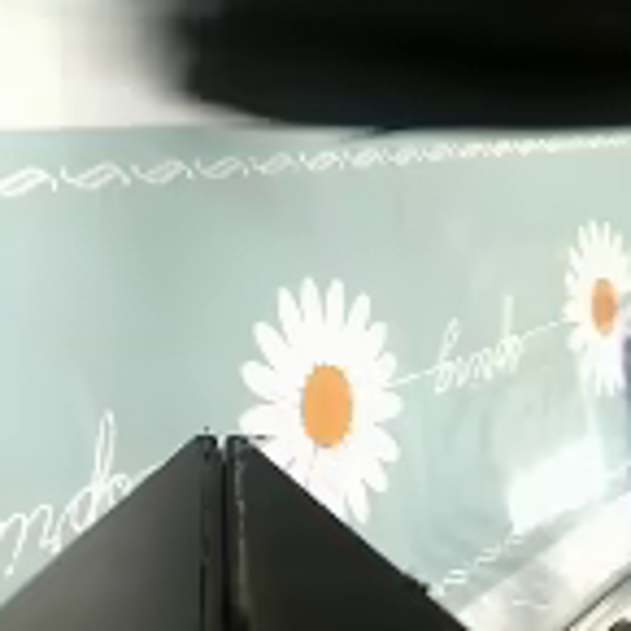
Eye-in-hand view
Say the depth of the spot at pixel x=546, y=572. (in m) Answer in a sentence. The z-distance from the camera to the spot at pixel x=546, y=572 is 0.625 metres.
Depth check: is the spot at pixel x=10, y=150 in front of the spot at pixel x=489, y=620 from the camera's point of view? yes
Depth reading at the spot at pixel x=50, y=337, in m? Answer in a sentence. The depth at the spot at pixel x=50, y=337 is 0.365 metres.
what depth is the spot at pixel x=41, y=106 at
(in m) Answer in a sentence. The spot at pixel x=41, y=106 appears at a camera distance of 0.369 metres.
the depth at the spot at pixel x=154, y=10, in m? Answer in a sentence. Along the camera's viewing axis, the spot at pixel x=154, y=10 is 0.415 metres out.
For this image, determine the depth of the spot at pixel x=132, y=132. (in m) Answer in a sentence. The distance from the camera to the spot at pixel x=132, y=132 is 0.402 metres.
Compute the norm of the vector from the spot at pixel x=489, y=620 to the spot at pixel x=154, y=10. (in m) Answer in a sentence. The distance separating the spot at pixel x=489, y=620 and the spot at pixel x=154, y=10 is roughly 0.363 metres.
